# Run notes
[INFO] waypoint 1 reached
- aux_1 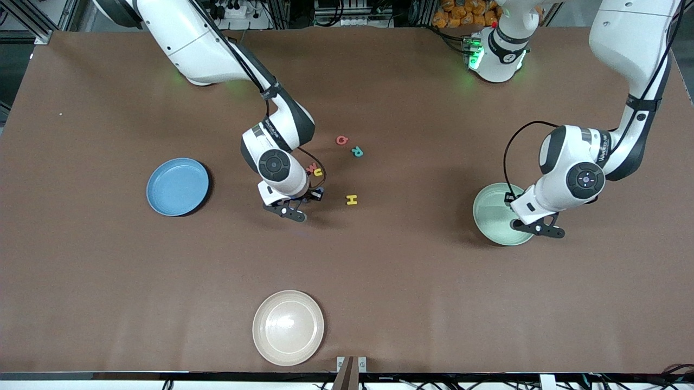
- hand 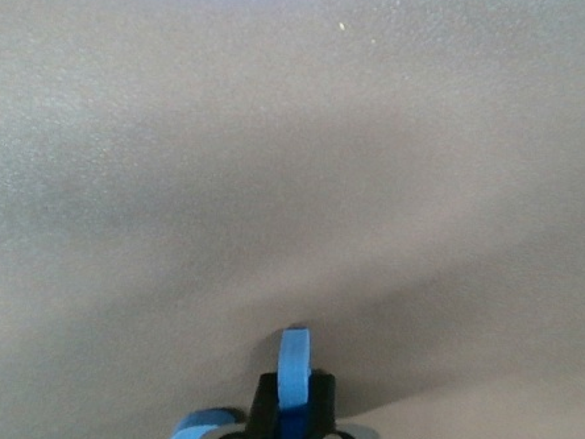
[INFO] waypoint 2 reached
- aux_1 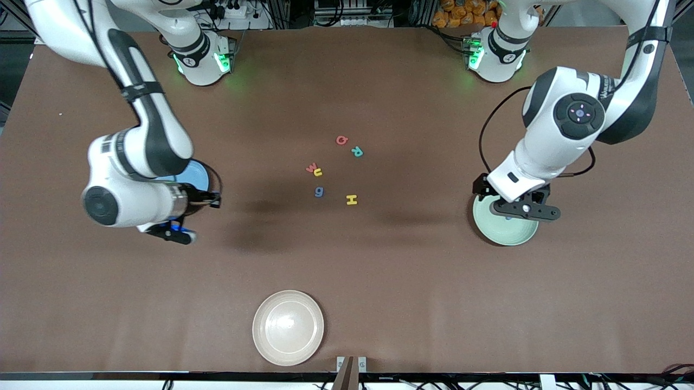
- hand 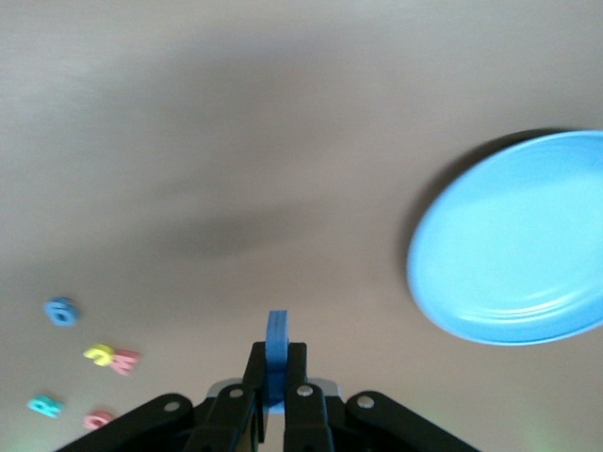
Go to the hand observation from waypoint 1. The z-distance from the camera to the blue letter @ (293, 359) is 146 mm.
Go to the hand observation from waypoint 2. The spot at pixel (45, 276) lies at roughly 354 mm from the camera.
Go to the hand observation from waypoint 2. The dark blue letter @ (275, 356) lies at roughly 140 mm from the camera.
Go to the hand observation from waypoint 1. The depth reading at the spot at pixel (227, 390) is 166 mm.
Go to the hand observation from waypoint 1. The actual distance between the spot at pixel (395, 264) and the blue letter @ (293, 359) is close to 40 mm.
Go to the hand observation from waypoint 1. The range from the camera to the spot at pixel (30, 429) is 175 mm.
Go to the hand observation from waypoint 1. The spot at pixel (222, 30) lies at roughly 134 mm from the camera.
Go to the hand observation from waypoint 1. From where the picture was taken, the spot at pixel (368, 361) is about 160 mm away.
